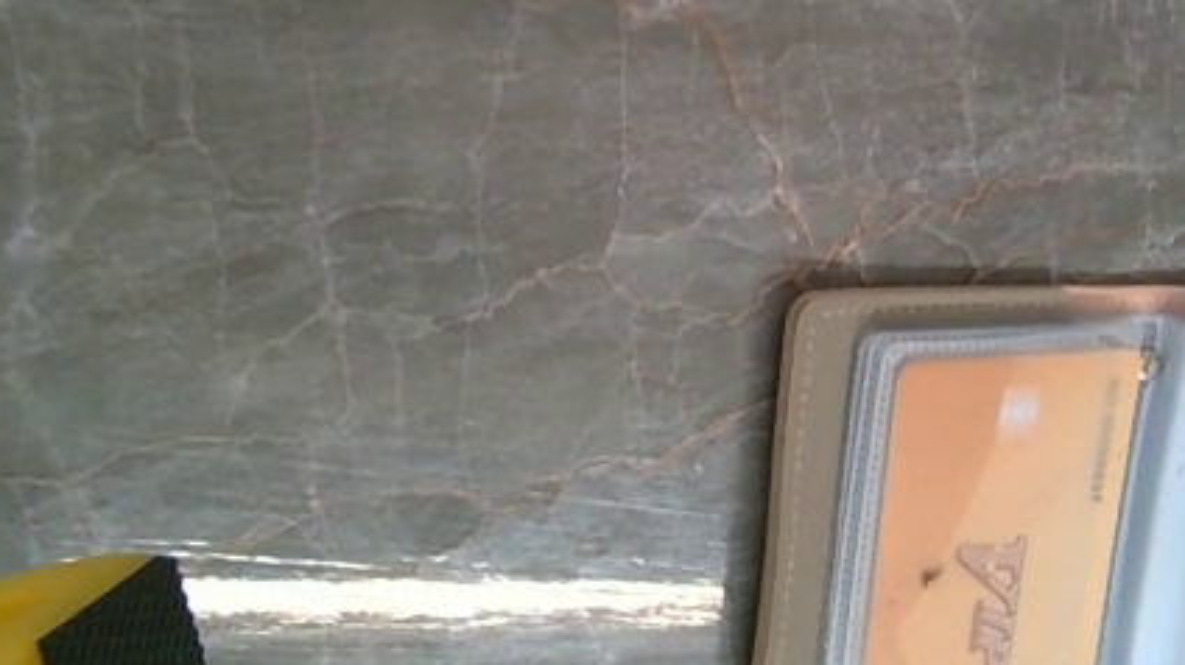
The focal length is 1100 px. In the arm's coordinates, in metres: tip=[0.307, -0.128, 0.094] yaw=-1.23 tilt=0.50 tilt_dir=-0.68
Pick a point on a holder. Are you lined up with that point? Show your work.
Holder: at (797, 593)
Where the gripper would land: (501, 336)
Offset right in the picture ≈ 0.047 m
Offset up in the picture ≈ -0.051 m
Picture right, in the arm's axes = (cos(yaw), sin(yaw)) = (cos(-1.23), sin(-1.23)) = (0.334, -0.942)
Picture up, in the arm's axes = (-sin(yaw), cos(yaw)) = (0.942, 0.334)
Move = offset right × picture right + offset up × picture up = 0.047 × (0.334, -0.942) + (-0.051) × (0.942, 0.334) = (-0.032, -0.061) m
Goal = tip + move = (0.307, -0.128) + (-0.032, -0.061) = (0.275, -0.189) m
Length of the move = √((-0.032)² + (-0.061)²) = 0.069 m
Lined up (within 0.02 m)? 0.069 ≥ 0.02, so no
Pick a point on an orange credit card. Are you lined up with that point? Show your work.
Orange credit card: at (993, 579)
Where the gripper would land: (501, 336)
Offset right in the picture ≈ 0.084 m
Offset up in the picture ≈ -0.055 m
Picture right, in the arm's axes = (cos(yaw), sin(yaw)) = (cos(-1.23), sin(-1.23)) = (0.334, -0.942)
Picture up, in the arm's axes = (-sin(yaw), cos(yaw)) = (0.942, 0.334)
Move = offset right × picture right + offset up × picture up = 0.084 × (0.334, -0.942) + (-0.055) × (0.942, 0.334) = (-0.024, -0.097) m
Goal = tip + move = (0.307, -0.128) + (-0.024, -0.097) = (0.283, -0.225) m
Length of the move = √((-0.024)² + (-0.097)²) = 0.100 m
Lined up (within 0.02 m)? 0.100 ≥ 0.02, so no
